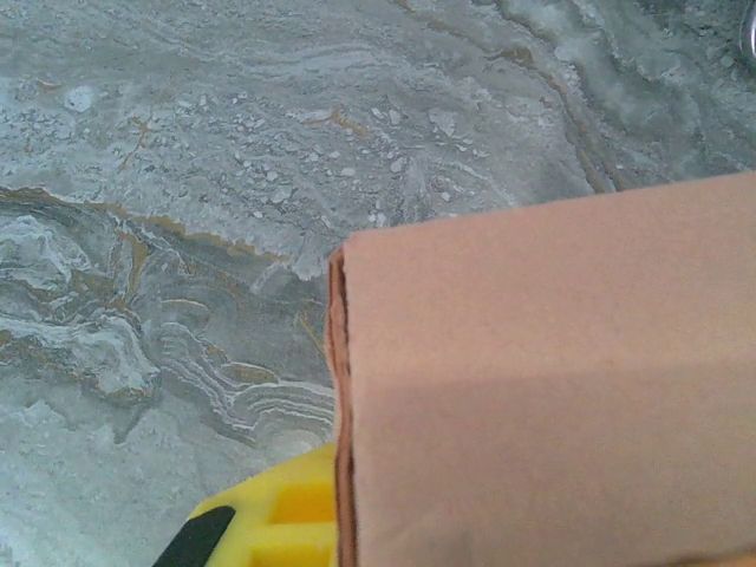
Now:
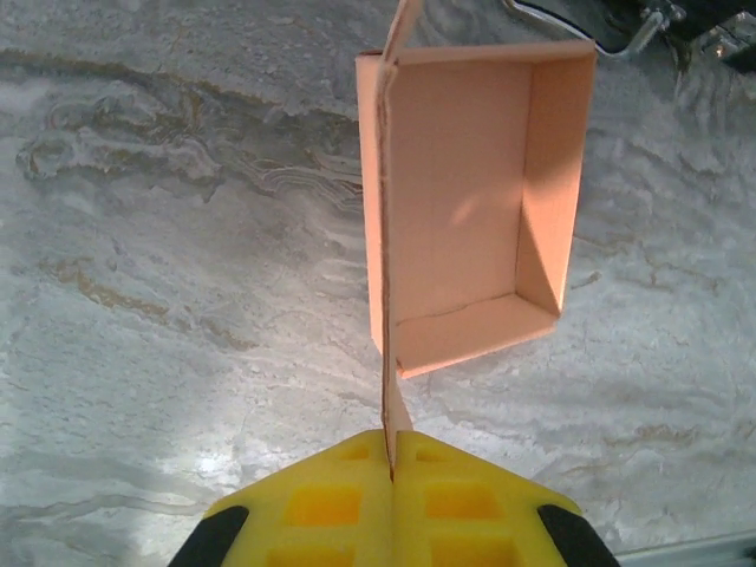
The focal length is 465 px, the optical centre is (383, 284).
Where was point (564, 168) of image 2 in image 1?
out of view
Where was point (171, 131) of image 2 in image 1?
[89, 302]
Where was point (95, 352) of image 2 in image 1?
out of view
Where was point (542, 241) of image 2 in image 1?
out of view
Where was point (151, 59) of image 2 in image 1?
[87, 182]
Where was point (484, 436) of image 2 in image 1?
out of view
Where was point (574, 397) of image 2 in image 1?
out of view
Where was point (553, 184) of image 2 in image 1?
out of view
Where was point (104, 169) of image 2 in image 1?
out of view
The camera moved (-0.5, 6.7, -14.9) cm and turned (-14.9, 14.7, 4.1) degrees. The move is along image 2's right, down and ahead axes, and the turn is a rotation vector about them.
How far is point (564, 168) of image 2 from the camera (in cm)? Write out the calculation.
Same point in image 1: out of view, so can't triangulate
Depth ≈ 24.3 cm
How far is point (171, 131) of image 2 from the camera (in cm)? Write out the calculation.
Same point in image 1: (89, 302)
Lens distortion: small
Without the rotation = (89, 302) rotated by (14.9, -14.7, -4.1) degrees = (-127, 200)
Disparity in x = -127 − 171 = -298 px
Pixels from centre = -127 − 383 = -510 px
Depth = (focal length × move right − pixels from centre × move ahead) / disparity = (465 × (-0.5) − (-510) × (-14.9)) / (-298) = (-232.5 − 7599) / (-298) = -7831.5 / (-298) = 26.3 cm
